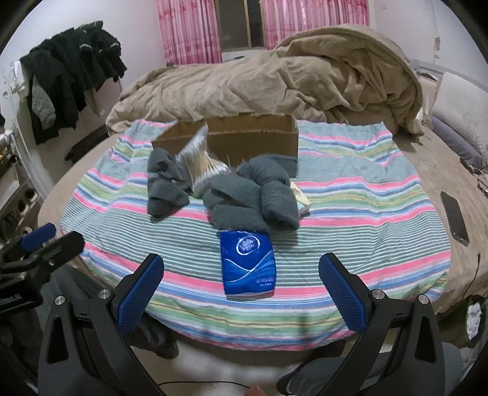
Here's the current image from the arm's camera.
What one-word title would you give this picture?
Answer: Bedroom
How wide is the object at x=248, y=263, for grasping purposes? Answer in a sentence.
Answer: To fit around the object at x=248, y=263, the fingers should spread 5.8 centimetres.
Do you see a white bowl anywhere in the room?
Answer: No, there's no bowl.
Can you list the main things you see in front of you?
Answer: I see a striped sheet with a cardboard box, dark grey cloths, a white plastic-looking item and a blue packet on it, plus a bunched brown blanket, pink curtains and dark clothes hanging on the left.
